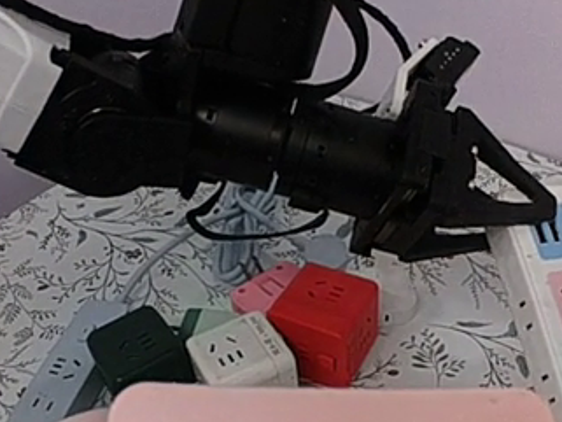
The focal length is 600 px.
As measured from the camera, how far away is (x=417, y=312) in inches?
18.35

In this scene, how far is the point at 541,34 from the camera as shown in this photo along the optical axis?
59.1 cm

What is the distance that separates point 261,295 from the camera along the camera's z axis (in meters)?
0.476

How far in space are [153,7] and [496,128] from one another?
47.9 cm

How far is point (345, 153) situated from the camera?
0.979 feet

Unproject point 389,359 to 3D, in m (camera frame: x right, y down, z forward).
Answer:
(0.080, 0.110, 0.429)

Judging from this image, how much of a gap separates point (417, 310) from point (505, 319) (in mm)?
72

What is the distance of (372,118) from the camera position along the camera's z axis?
0.310 metres

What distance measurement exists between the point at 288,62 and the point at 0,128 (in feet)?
0.449

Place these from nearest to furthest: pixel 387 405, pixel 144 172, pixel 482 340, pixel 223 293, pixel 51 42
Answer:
pixel 387 405 < pixel 51 42 < pixel 144 172 < pixel 482 340 < pixel 223 293

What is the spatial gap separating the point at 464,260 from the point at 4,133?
399 millimetres

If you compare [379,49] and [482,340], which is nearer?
[482,340]

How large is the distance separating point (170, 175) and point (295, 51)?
8.3 cm

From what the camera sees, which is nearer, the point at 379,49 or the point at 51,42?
the point at 51,42

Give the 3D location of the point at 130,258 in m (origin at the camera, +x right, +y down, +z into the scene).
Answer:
(-0.144, 0.044, 0.559)

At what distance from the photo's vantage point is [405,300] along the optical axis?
47.9cm

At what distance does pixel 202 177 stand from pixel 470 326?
25.6 centimetres

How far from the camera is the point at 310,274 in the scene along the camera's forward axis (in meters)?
0.426

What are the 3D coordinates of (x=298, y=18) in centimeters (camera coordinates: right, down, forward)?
(0.7, -9.0, 27.0)

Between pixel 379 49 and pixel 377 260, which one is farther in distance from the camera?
pixel 379 49

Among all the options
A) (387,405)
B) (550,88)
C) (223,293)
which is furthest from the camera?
(550,88)

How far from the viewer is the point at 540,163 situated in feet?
2.093

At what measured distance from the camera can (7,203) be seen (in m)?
0.701
